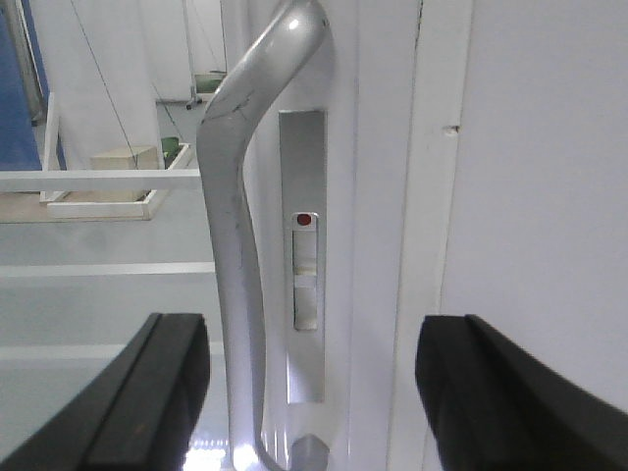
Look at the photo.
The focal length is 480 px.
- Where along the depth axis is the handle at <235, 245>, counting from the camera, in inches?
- Approx. 10 in
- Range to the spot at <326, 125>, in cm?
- Approx. 28 cm
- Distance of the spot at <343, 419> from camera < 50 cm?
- Yes
